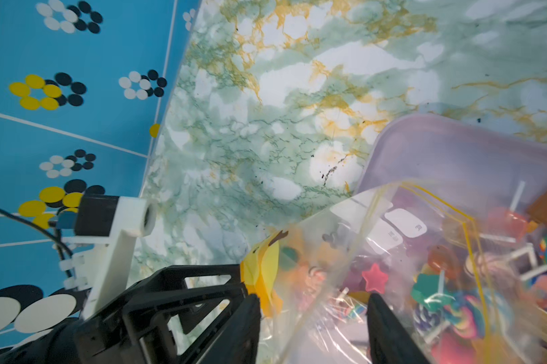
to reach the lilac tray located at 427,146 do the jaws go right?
yes
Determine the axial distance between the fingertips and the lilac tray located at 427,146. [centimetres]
around 11.1 cm
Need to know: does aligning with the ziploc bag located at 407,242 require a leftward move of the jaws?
no
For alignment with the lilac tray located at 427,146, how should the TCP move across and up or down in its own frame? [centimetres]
9.5 cm right, then 2.8 cm up
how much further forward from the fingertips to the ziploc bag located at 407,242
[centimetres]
around 8.0 cm
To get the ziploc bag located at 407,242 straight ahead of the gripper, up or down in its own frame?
down
